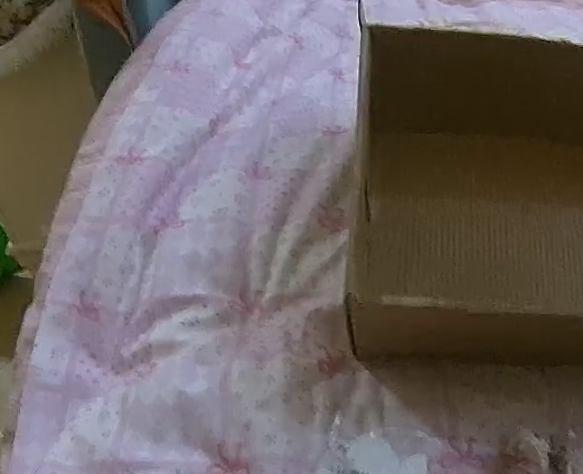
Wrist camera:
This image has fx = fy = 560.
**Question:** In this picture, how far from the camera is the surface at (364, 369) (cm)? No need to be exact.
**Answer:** 32

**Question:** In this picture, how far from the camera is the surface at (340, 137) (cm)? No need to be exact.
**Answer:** 50

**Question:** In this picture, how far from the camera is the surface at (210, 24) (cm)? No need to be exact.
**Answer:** 60

